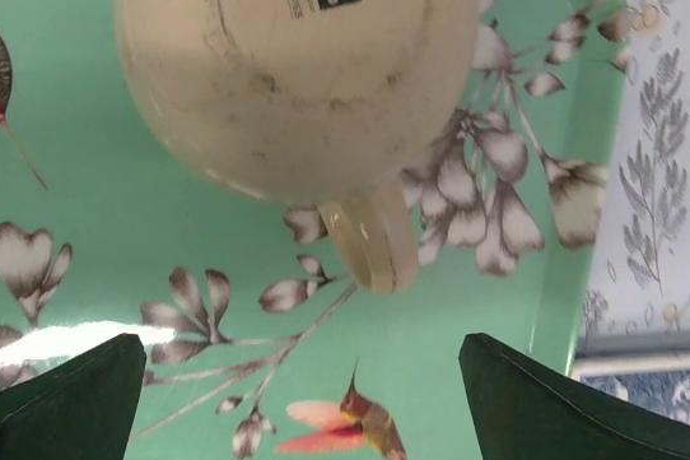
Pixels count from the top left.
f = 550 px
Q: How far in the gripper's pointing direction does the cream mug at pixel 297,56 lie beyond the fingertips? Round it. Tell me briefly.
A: About 3 cm along the axis.
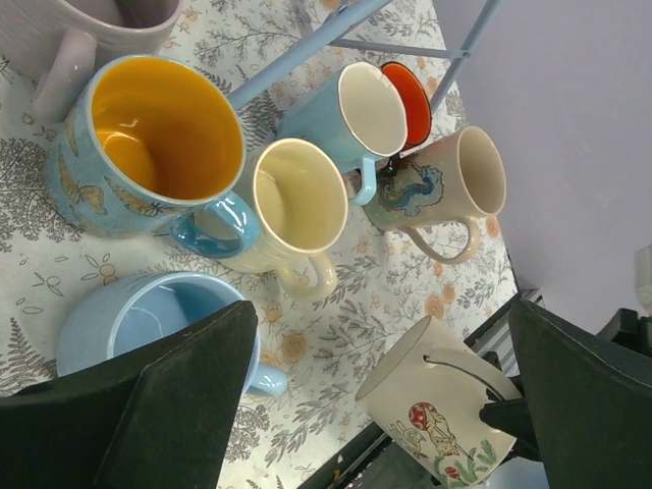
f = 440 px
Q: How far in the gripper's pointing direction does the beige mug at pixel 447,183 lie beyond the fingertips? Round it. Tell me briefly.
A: About 24 cm along the axis.
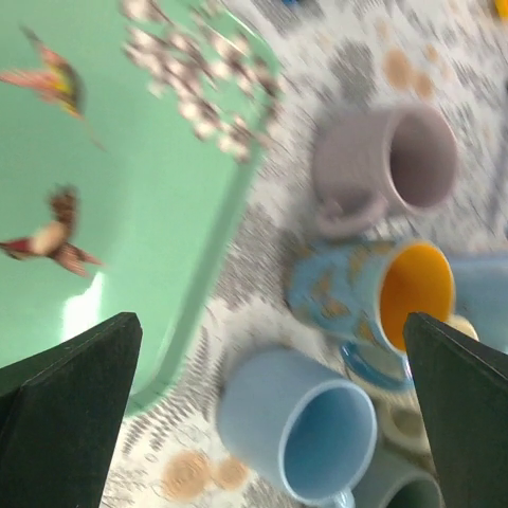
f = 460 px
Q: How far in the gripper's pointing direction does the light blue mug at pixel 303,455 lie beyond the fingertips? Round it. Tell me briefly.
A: About 4 cm along the axis.
